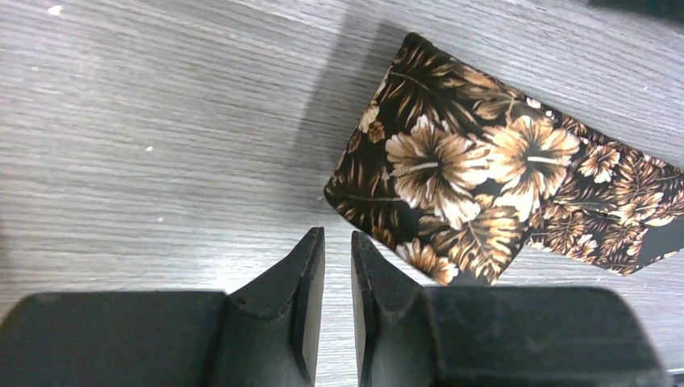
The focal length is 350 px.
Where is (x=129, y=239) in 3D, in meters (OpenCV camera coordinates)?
(-0.084, 0.017, 0.137)

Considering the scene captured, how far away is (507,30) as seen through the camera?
0.135m

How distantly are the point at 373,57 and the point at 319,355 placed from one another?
17.1 cm

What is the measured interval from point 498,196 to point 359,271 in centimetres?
4.4

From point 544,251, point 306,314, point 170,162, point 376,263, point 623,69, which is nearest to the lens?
point 306,314

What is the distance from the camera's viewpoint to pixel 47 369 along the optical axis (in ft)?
0.097

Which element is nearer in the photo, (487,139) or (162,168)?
(487,139)

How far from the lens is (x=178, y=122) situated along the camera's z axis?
0.120 meters

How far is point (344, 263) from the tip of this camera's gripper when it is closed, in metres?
0.031

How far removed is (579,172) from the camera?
176mm

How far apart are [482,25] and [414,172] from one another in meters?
0.072

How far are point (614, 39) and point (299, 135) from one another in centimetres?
14.3

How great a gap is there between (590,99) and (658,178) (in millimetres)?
68

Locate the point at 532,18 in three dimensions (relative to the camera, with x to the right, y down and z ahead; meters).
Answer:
(0.075, -0.069, 0.135)

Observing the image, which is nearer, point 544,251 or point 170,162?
point 170,162

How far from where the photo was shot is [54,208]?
0.405ft

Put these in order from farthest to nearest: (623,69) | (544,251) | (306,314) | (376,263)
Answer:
(544,251) → (623,69) → (376,263) → (306,314)

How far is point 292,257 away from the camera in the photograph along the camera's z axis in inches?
4.26

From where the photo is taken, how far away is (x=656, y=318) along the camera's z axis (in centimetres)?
31.6

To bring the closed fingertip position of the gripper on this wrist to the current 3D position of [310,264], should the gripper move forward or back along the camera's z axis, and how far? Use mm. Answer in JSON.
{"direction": "back", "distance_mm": 47}

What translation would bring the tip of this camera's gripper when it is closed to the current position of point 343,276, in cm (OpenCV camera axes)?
(0.3, 2.4, 3.1)

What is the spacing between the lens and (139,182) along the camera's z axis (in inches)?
5.00

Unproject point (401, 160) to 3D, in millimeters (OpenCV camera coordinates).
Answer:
(18, -11, 104)

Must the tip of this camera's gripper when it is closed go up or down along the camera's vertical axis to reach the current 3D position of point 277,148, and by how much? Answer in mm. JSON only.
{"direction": "up", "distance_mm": 36}

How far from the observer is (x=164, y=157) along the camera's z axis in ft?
0.409

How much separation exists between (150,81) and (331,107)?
0.202ft

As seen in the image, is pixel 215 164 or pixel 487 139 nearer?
pixel 487 139
